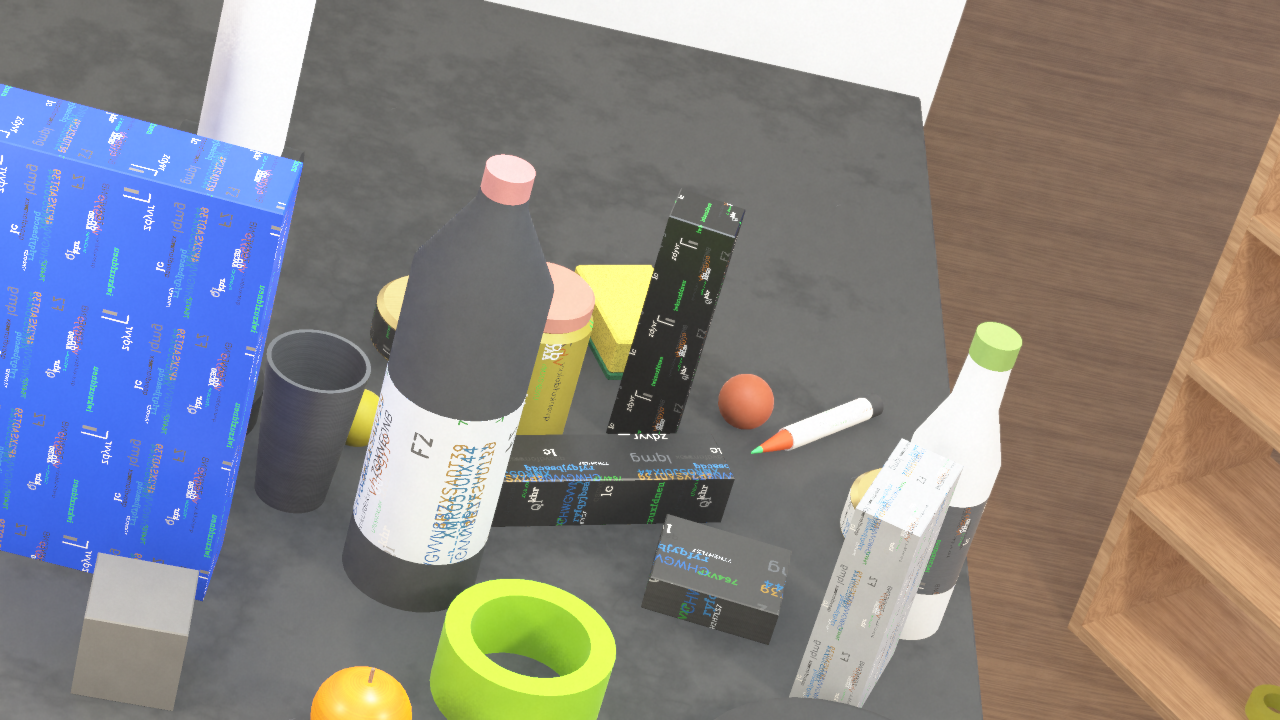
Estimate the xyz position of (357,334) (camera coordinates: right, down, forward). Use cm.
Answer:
(-20.0, -1.8, 225.4)

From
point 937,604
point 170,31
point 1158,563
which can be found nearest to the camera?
point 937,604

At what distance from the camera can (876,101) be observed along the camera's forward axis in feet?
8.89

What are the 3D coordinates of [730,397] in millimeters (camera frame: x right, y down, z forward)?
(64, 27, 2250)

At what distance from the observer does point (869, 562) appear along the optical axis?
1966 mm

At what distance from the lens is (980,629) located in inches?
131.31

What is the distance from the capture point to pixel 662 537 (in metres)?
2.10

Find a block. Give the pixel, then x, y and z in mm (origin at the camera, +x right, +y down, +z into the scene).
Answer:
(135,631), at (-295, 159, 1860)

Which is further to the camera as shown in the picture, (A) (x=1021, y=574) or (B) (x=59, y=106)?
(A) (x=1021, y=574)

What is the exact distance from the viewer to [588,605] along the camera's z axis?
1.99 metres

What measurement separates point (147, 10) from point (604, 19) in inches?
15.54

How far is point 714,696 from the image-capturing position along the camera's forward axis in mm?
2027

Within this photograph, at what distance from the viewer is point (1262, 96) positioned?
14.714ft

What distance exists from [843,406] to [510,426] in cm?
40.3

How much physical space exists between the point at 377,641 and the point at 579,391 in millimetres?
334

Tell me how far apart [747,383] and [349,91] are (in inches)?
18.37

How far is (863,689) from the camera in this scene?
79.26 inches

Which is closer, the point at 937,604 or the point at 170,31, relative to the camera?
the point at 937,604
